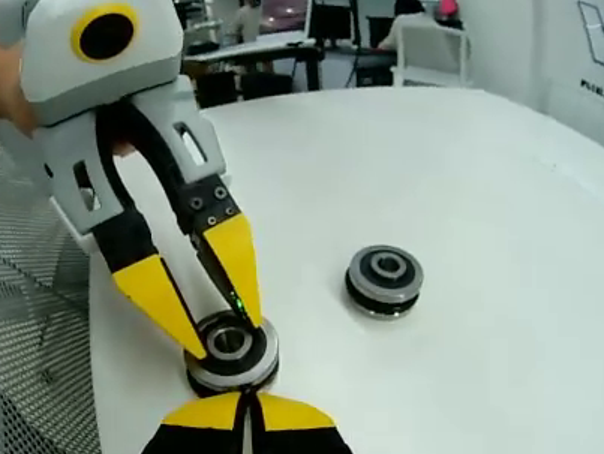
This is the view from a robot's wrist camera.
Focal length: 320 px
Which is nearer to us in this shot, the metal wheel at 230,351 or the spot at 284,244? metal wheel at 230,351
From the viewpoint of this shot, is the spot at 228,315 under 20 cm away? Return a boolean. True
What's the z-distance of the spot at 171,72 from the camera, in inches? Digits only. 4.5
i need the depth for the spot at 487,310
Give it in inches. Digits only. 6.5
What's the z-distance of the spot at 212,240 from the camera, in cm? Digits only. 12.6
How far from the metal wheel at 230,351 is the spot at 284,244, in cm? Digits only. 9.9
